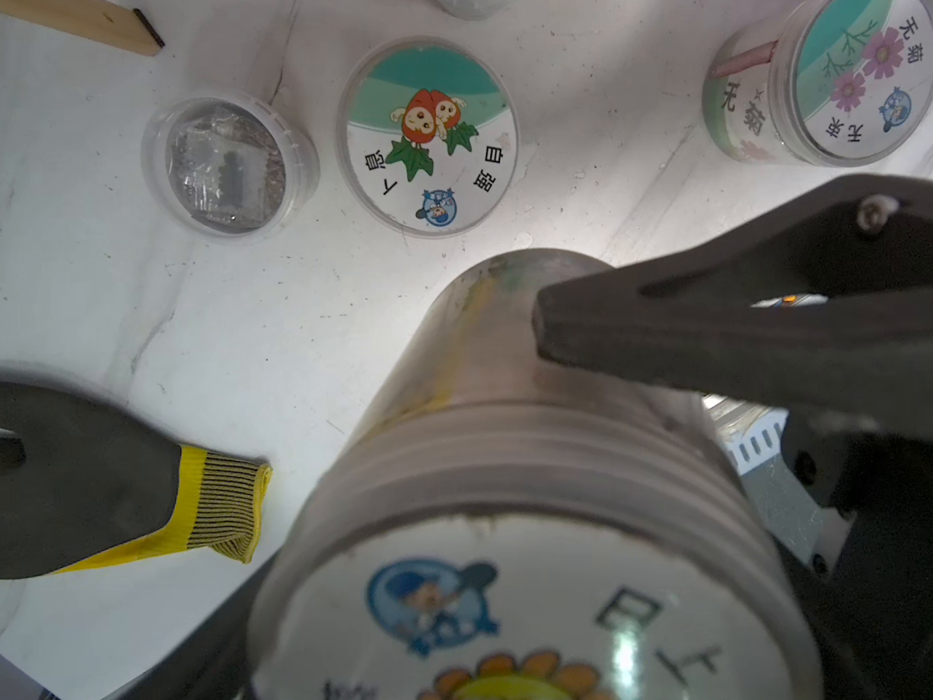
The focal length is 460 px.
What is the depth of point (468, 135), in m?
0.211
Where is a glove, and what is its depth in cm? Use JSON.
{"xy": [82, 494], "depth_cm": 30.1}
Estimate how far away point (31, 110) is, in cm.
25.7
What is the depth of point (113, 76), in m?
0.258
